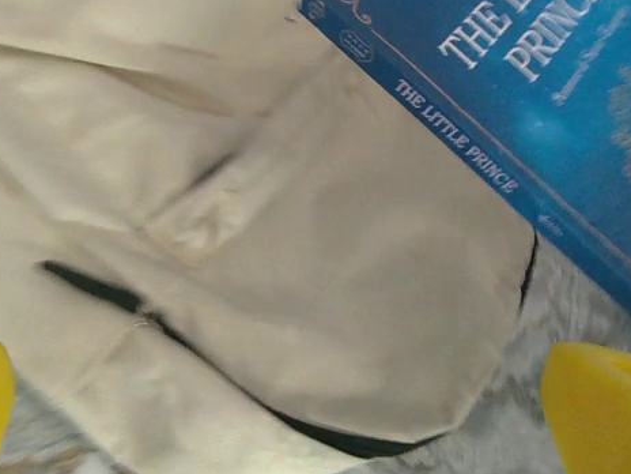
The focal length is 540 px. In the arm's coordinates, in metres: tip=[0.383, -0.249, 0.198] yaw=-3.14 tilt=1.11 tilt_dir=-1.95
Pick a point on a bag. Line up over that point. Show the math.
Bag: at (237, 228)
Where the gripper would land: (19, 436)
Error right in the image ≈ 0.080 m
Error up in the image ≈ 0.103 m
Image right, in the arm's axes = (cos(yaw), sin(yaw)) = (cos(-3.14), sin(-3.14)) = (-1.000, -0.002)
Image up, in the arm's axes = (-sin(yaw), cos(yaw)) = (0.002, -1.000)
Move = error right · image right + error up · image up = 0.080 · (-1.000, -0.002) + 0.103 · (0.002, -1.000) = (-0.080, -0.103) m
Target = tip + move = (0.383, -0.249) + (-0.080, -0.103) = (0.303, -0.352) m
Distance to move = √((-0.080)² + (-0.103)²) = 0.130 m
Lined up before moving (within 0.02 m)? 0.130 ≥ 0.02, so no
